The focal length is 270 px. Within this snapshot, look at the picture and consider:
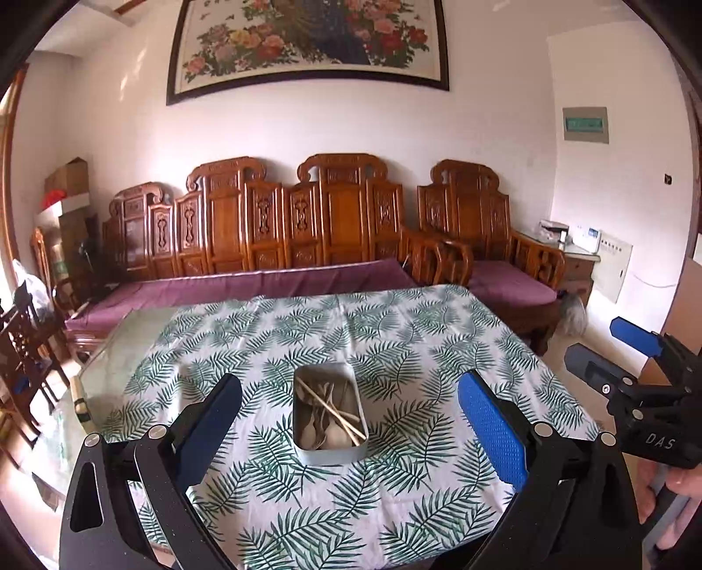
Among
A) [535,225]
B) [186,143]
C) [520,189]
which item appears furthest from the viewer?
[535,225]

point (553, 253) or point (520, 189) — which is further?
point (520, 189)

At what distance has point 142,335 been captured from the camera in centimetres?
69.6

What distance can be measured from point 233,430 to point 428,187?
1594mm

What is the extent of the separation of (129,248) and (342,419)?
6.053 ft

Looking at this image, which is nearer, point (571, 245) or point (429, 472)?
point (429, 472)

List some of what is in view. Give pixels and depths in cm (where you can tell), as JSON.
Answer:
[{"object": "rectangular metal tin", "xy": [327, 412], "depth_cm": 47.5}, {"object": "framed flower painting", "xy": [307, 39]}, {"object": "carved wooden bench", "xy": [307, 228], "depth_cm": 149.6}]

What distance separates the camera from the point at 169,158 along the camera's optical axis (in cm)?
125.8

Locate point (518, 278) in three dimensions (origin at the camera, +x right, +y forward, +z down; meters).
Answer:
(0.965, 1.335, -0.117)

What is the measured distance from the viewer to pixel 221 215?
1.415 meters

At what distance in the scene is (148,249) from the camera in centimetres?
138.7

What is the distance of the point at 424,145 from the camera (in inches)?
56.85

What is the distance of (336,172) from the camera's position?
1435 millimetres

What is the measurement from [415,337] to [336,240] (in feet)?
3.144

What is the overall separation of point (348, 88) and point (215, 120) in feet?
2.692

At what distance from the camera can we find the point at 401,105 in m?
1.320

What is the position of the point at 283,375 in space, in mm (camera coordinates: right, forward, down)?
(-154, 588, 177)

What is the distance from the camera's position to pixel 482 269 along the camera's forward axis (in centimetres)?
143.6
